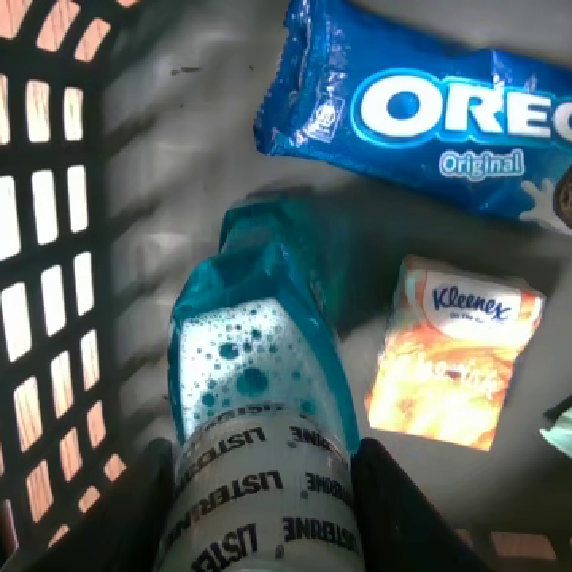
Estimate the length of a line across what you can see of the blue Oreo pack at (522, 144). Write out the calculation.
Physical size ≈ 5.5 cm
Edges: (502, 217), (545, 65)
Apparent size = √((545 − 502)² + (217 − 65)²) = 158 px
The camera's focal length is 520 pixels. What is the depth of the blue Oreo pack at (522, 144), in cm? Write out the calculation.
Distance from the camera = focal length × physical size ÷ apparent size = 520 × 5.5 ÷ 158 = 18.1 cm
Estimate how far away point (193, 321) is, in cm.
10.9
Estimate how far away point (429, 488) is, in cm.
25.1
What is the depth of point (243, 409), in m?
0.094
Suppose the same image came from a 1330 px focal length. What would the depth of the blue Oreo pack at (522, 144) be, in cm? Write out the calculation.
Distance from the camera = focal length × physical size ÷ apparent size = 1330 × 5.5 ÷ 158 = 46.3 cm
